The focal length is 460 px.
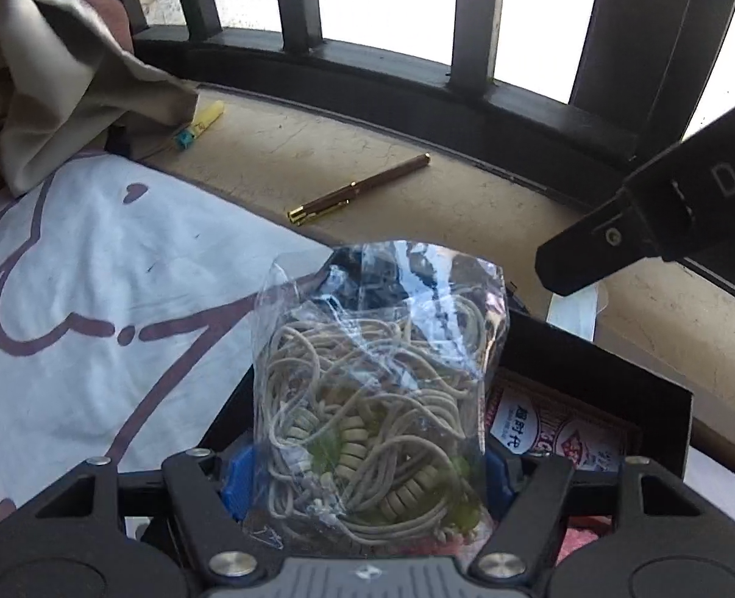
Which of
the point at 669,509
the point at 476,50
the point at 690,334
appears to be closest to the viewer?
the point at 669,509

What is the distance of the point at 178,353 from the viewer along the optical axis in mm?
241

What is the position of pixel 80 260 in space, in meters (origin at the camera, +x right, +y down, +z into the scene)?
(-0.210, -0.031, 0.285)

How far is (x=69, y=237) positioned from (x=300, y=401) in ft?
0.96

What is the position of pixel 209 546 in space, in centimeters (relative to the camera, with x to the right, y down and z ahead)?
(-2.5, 3.9, 6.1)

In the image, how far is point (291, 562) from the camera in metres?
0.06

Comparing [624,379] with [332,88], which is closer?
[624,379]

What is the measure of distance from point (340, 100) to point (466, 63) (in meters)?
0.11

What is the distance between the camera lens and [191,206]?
317 mm

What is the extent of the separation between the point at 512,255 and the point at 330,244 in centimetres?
14.3

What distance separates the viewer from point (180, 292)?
26.5 cm

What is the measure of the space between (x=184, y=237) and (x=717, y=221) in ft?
0.98

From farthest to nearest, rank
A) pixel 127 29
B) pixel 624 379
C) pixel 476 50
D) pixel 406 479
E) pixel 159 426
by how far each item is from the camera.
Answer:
1. pixel 127 29
2. pixel 476 50
3. pixel 159 426
4. pixel 624 379
5. pixel 406 479

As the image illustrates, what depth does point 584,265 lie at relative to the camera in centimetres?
11.6

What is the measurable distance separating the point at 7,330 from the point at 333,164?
309mm

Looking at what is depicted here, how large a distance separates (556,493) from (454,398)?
0.04 metres

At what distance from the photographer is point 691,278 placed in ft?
1.07

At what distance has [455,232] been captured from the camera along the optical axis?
0.36 meters

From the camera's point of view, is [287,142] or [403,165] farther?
[287,142]

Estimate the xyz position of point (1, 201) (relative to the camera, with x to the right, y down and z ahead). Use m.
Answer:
(-0.366, -0.105, 0.339)

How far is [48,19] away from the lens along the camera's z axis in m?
0.26

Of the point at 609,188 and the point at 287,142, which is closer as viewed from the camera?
the point at 609,188

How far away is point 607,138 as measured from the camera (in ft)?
0.84
